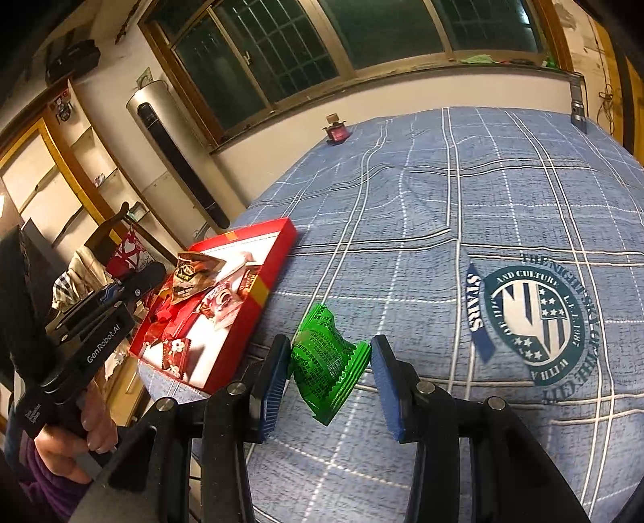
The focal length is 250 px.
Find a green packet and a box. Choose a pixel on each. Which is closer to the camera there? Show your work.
Green packet: pixel (328, 364), depth ≈ 10.8 cm
Box: pixel (250, 297), depth ≈ 27.0 cm
Comparison: 10.8 < 27.0
Closer to the camera: green packet
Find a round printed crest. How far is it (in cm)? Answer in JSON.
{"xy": [535, 322], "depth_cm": 15.1}
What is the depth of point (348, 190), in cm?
40.5
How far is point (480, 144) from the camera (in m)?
0.296
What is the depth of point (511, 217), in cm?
22.8
